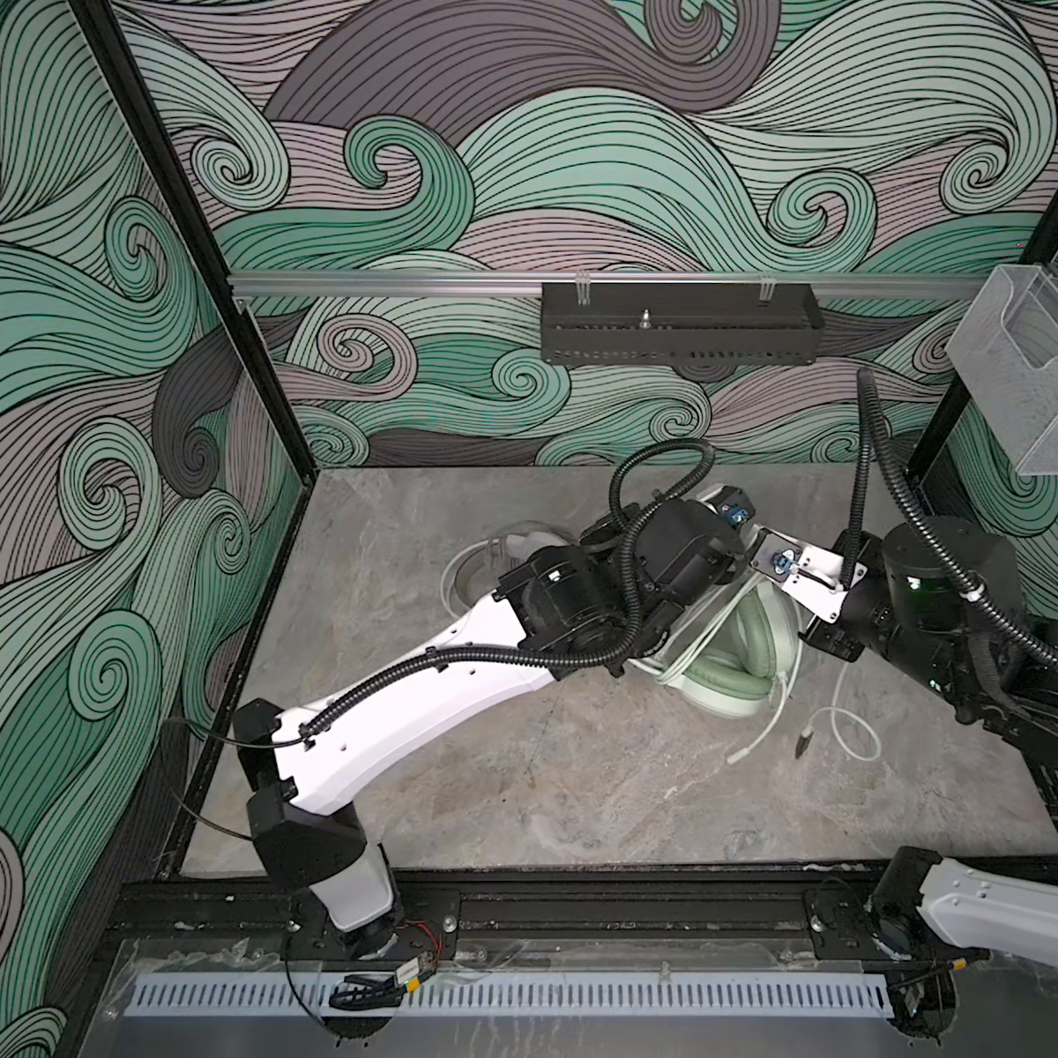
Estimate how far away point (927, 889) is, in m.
0.63
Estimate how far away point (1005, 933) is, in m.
0.56
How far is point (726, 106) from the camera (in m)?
0.82
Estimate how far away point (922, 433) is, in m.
1.23
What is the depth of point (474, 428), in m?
1.25
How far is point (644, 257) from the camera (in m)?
0.97
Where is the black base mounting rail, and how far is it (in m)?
(454, 920), 0.745 m
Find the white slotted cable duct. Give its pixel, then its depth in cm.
(830, 990), 71.2 cm
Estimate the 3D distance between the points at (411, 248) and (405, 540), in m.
0.48
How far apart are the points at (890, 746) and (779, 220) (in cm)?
76.8
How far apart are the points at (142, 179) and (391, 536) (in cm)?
61.1
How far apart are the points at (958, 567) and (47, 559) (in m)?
0.84
